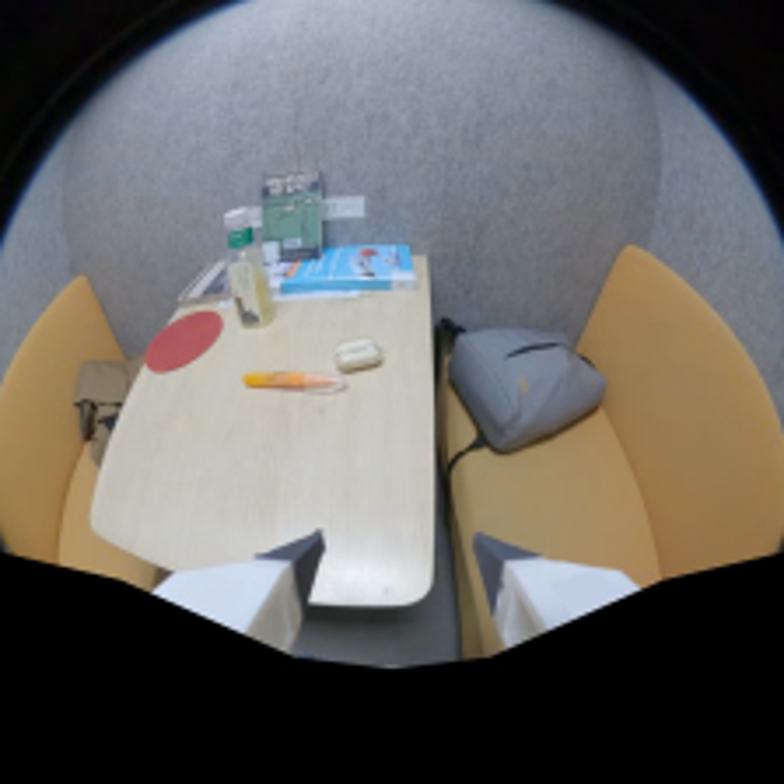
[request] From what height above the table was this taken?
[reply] ~27.5 centimetres.
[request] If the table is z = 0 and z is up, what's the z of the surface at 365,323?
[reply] ~0.0 centimetres.
